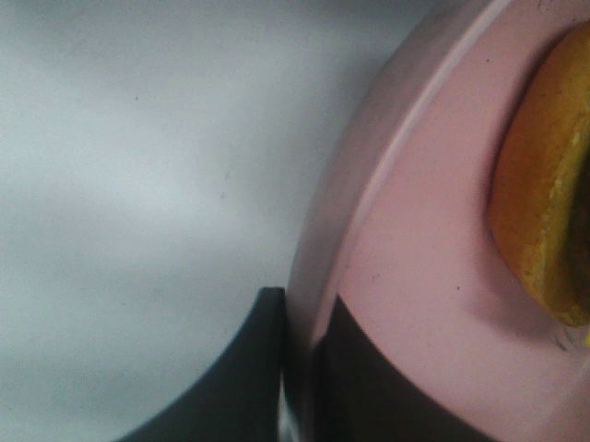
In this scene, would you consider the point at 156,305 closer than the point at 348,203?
No

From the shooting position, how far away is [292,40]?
0.22 metres

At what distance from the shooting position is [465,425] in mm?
62

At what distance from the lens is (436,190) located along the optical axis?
4.82 inches

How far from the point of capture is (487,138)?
126mm

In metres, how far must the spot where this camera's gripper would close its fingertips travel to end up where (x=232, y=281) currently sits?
0.12

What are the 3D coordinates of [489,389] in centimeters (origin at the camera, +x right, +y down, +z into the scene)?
(6.5, 6.2, 15.4)

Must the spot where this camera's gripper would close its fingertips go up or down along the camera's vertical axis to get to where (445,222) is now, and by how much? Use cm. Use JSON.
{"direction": "up", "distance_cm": 2.6}

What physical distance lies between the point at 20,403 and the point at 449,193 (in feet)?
0.65

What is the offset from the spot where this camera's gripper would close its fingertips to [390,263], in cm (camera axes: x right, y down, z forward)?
(2.5, -1.5, 0.0)

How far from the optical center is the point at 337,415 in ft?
0.22

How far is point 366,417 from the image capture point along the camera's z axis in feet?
0.21

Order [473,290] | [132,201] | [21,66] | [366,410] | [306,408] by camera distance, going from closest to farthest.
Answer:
[366,410] → [306,408] → [473,290] → [21,66] → [132,201]

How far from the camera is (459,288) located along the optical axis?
0.14 m

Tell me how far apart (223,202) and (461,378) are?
0.421ft

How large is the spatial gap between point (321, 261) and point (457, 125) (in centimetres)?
5.7

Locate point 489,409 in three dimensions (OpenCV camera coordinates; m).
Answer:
(0.065, 0.069, 0.156)

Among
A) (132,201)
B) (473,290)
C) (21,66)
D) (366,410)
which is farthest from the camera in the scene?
(132,201)

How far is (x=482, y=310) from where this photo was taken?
14.6 centimetres

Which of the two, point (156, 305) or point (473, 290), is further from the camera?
point (156, 305)

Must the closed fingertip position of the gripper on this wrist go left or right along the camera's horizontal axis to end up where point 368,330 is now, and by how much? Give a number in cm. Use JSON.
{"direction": "right", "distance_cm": 1.9}

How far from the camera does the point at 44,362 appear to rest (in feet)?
0.66

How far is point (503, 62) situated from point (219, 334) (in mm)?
184

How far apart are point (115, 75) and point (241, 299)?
0.403ft

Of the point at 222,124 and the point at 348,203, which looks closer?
the point at 348,203

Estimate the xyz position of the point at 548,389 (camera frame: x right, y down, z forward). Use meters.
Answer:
(0.090, 0.066, 0.165)

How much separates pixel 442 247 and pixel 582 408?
0.10 meters
